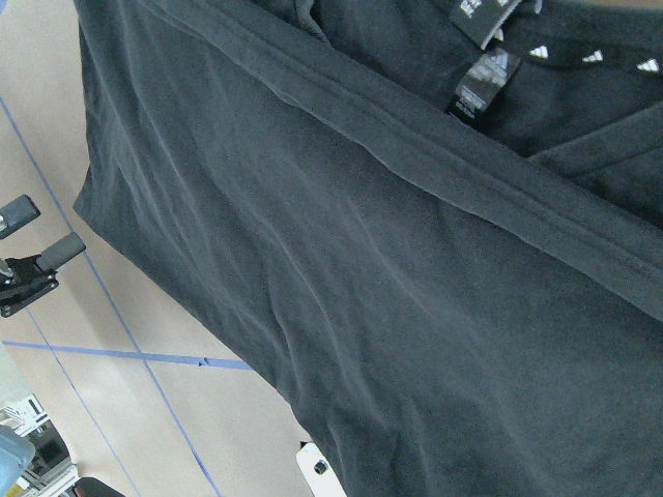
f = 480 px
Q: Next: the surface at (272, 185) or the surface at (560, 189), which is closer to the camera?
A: surface at (560, 189)
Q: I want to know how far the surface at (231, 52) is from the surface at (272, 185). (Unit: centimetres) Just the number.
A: 8.5
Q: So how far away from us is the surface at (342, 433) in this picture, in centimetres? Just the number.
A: 36.9
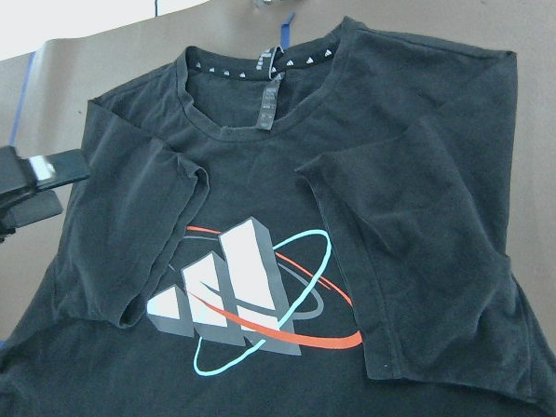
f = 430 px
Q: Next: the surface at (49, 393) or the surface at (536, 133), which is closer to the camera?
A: surface at (536, 133)
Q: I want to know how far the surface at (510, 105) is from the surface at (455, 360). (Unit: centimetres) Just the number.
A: 19.5
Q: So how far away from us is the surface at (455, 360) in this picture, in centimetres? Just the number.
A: 29.4
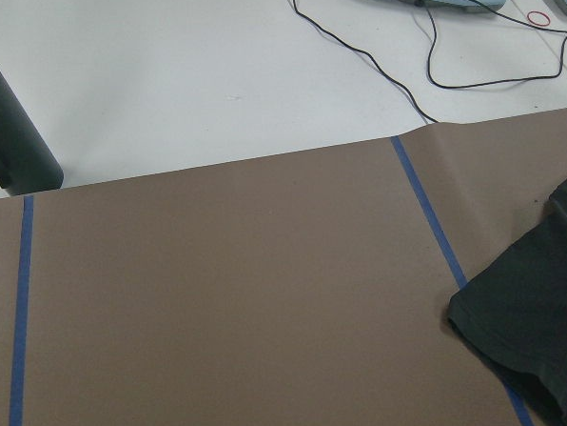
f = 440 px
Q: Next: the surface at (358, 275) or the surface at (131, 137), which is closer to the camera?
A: surface at (358, 275)
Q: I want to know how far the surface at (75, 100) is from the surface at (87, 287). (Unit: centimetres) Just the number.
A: 36.6
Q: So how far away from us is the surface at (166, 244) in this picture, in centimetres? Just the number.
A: 43.1
